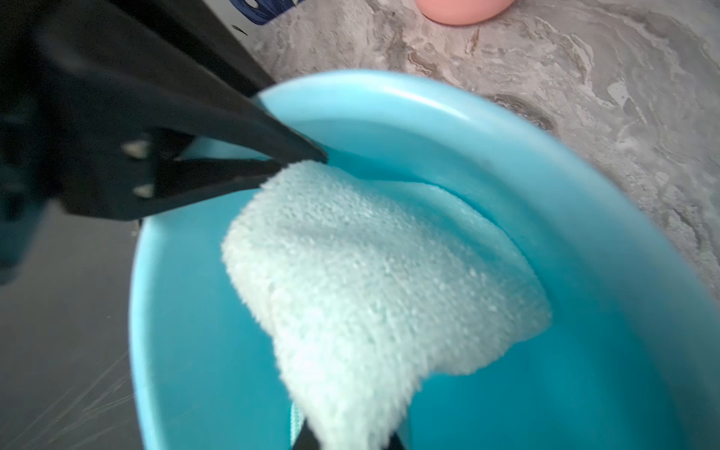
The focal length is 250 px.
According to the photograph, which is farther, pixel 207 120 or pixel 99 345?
pixel 99 345

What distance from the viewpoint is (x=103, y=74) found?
0.063 m

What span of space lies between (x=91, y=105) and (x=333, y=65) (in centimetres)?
42.4

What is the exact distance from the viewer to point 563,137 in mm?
308

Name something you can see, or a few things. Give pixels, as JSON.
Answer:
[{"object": "cloth", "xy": [370, 291]}]

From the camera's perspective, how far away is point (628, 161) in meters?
0.285

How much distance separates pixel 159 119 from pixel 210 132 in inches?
0.50

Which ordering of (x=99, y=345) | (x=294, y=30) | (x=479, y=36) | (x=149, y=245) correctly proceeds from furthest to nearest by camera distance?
(x=294, y=30)
(x=479, y=36)
(x=99, y=345)
(x=149, y=245)

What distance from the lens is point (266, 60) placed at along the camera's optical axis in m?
0.477

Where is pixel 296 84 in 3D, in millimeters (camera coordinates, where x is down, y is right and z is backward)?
(-42, -18, -83)

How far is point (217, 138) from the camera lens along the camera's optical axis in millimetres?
80

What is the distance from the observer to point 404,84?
76mm

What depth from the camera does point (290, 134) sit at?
0.087 m

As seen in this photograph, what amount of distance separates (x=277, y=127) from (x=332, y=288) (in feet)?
0.174

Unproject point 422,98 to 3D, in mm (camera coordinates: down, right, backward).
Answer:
(-33, 21, -73)

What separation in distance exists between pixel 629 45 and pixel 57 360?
850mm

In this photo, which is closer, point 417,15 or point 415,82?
point 415,82

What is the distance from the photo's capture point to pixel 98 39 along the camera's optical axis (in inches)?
2.53
